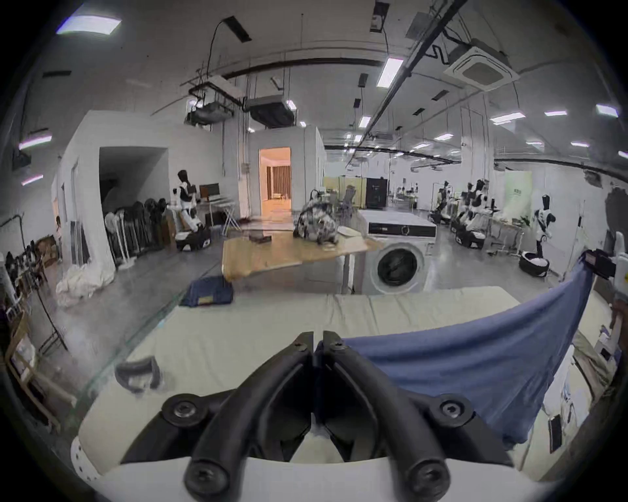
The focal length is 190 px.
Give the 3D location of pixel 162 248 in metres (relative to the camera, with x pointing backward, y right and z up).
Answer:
(-3.333, -3.468, 0.067)

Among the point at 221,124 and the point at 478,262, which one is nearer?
the point at 478,262

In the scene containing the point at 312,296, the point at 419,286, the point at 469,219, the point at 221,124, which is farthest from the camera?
the point at 221,124

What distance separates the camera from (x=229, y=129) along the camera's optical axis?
4741mm

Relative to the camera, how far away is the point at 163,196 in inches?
139.56

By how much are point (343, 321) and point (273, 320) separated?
11.62 inches

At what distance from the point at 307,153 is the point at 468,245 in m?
5.37

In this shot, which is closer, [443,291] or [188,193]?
[443,291]

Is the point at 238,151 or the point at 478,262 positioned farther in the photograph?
the point at 238,151

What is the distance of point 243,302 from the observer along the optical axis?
0.84 metres

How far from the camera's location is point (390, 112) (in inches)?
237.17

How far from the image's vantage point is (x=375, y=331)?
679 mm

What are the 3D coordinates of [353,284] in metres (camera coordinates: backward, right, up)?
(-1.610, 0.347, -0.296)

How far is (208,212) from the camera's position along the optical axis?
15.452ft

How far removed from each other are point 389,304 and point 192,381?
0.88m

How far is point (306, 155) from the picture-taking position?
5.63 m

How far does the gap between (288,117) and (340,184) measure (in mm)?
3372

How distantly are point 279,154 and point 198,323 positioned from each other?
21.376ft

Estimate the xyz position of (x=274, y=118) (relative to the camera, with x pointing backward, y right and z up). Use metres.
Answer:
(-4.539, -1.163, 3.934)

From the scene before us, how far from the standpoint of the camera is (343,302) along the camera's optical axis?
87.8 centimetres

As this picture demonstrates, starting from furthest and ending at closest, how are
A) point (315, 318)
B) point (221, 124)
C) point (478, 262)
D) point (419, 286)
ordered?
point (221, 124), point (478, 262), point (419, 286), point (315, 318)

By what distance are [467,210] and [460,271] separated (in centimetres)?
227.9

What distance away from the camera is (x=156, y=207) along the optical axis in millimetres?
3111
